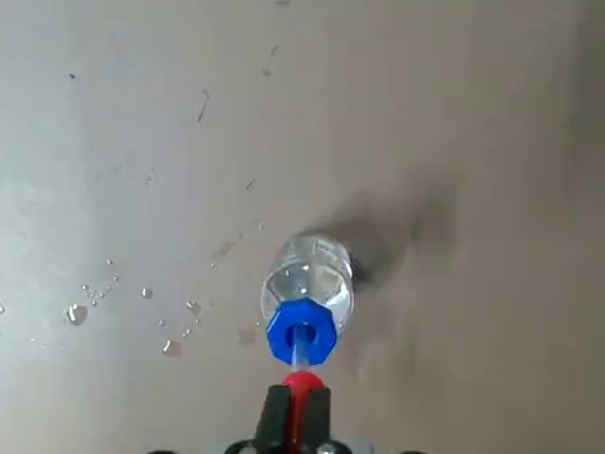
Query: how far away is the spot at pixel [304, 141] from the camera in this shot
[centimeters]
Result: 32
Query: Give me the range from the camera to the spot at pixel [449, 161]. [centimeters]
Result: 32
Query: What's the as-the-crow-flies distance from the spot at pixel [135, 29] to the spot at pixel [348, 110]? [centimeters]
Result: 14
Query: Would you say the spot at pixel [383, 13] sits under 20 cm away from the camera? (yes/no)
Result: No.
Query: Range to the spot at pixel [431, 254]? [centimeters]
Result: 34
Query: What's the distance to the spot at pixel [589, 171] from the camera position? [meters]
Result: 0.32
